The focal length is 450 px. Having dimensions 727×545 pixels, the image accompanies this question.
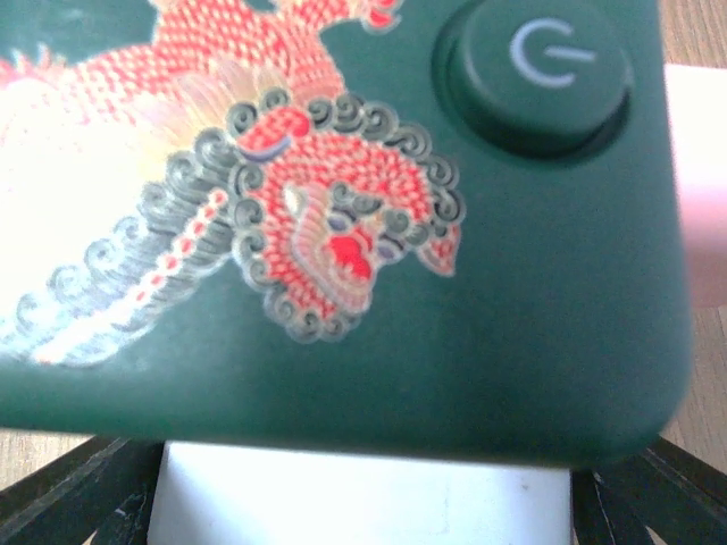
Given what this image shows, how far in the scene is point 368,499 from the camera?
0.240 feet

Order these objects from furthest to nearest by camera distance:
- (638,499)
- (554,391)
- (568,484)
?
(568,484) > (638,499) > (554,391)

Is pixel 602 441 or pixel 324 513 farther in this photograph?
pixel 324 513

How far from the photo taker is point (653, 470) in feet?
0.200

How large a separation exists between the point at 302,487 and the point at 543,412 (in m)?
0.059

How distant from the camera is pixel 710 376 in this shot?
0.120m

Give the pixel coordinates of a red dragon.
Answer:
(329, 216)

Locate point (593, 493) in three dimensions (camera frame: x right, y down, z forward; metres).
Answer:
(0.040, 0.038, 0.076)

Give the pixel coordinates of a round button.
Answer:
[545, 67]

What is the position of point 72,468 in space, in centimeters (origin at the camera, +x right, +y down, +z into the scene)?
(-4.2, 2.8, 6.3)

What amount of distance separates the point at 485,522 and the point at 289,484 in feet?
0.109

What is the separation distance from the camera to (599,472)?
2.76 inches

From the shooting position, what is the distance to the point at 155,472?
0.076 meters

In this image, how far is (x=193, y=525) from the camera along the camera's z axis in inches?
2.92

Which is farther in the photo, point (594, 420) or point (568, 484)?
point (568, 484)

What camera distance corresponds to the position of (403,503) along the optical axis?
73mm

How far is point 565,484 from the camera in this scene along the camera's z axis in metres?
0.081

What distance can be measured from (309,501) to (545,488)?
4.1 centimetres
